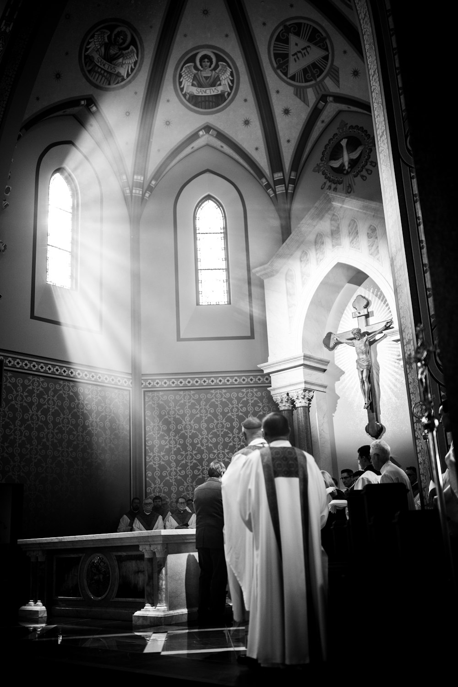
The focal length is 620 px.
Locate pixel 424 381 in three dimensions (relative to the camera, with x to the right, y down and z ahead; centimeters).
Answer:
(119, 23, 375)

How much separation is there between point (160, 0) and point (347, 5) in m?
3.36

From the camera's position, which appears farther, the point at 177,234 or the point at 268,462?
the point at 177,234

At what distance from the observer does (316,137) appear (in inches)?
498

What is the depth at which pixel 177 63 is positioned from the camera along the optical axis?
39.7 ft

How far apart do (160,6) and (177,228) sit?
13.4 ft

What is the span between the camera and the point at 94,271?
39.3 feet

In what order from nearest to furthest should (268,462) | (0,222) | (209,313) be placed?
(268,462) < (0,222) < (209,313)

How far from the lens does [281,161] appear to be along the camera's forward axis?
12.9 m

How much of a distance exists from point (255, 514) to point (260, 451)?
40cm

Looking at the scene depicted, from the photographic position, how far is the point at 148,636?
5500mm

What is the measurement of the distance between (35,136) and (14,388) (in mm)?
4674

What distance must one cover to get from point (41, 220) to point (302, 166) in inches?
212

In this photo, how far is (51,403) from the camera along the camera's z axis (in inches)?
411

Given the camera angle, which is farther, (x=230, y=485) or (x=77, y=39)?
(x=77, y=39)

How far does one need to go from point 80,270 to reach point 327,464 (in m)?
5.85

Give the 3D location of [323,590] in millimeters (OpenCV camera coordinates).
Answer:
(592, 1543, 3865)

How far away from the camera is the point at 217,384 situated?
11969 mm

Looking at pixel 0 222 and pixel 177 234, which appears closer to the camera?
pixel 0 222

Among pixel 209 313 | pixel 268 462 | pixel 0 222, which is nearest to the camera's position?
pixel 268 462

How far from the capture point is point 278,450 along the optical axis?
4.11m

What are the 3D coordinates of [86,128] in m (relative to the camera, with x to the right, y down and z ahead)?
(-2.79, -4.23, 12.12)

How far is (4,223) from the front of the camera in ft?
34.4
